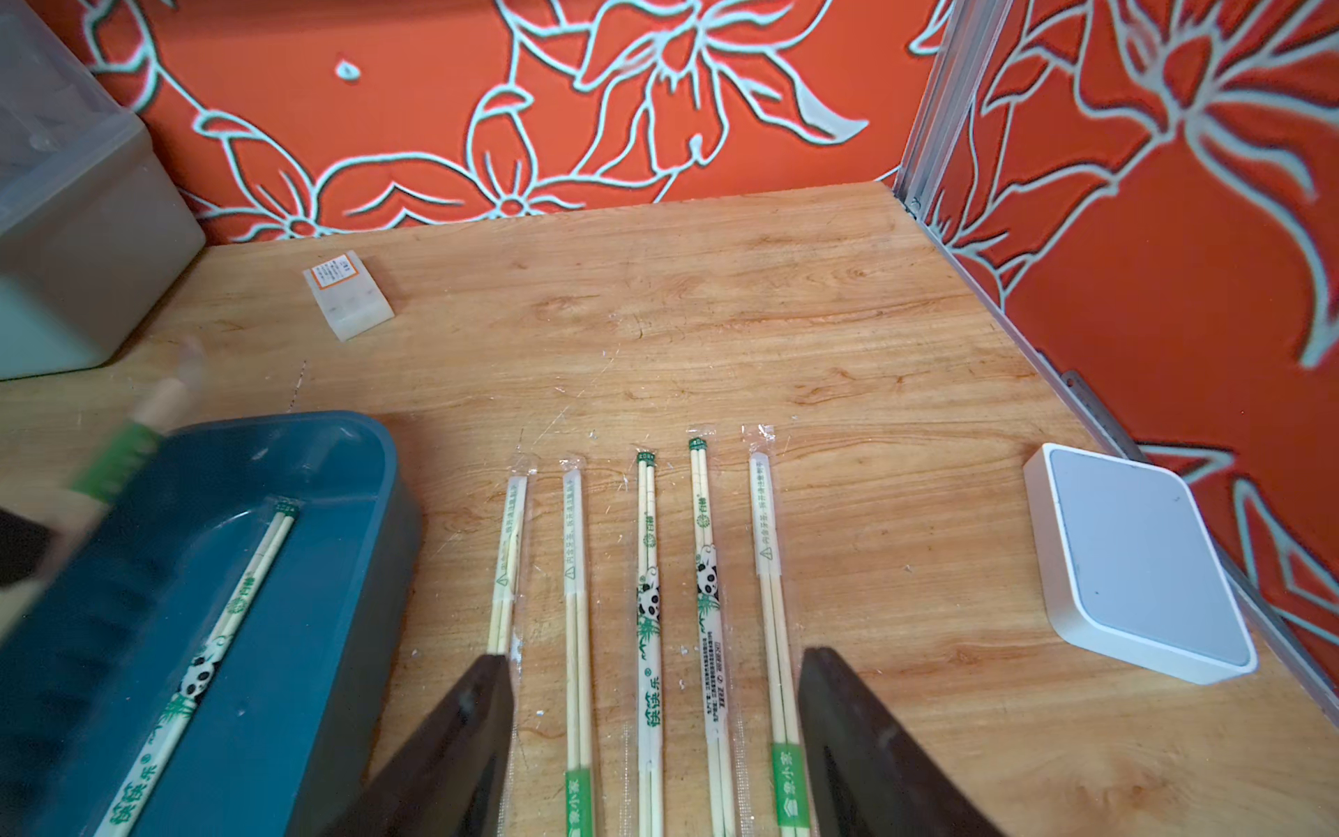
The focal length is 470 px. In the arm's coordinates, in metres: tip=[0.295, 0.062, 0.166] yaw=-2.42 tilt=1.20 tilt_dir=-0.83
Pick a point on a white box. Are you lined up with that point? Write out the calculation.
White box: pixel (1137, 591)
Spot straight below the gripper: (675, 779)
Offset right in the image ≈ 0.227 m
Offset up in the image ≈ 0.067 m
Image right, in the arm's axes = (cos(yaw), sin(yaw)) = (cos(-2.42), sin(-2.42)) = (-0.751, -0.661)
Image up, in the arm's axes = (-sin(yaw), cos(yaw)) = (0.661, -0.751)
Move = offset right · image right + offset up · image up = 0.227 · (-0.751, -0.661) + 0.067 · (0.661, -0.751) = (-0.126, -0.200) m
New position = tip + move = (0.295, 0.062) + (-0.126, -0.200) = (0.169, -0.138) m
Length of the move = √((-0.126)² + (-0.200)²) = 0.236 m
Lined up (within 0.02 m)? 0.236 ≥ 0.02, so no
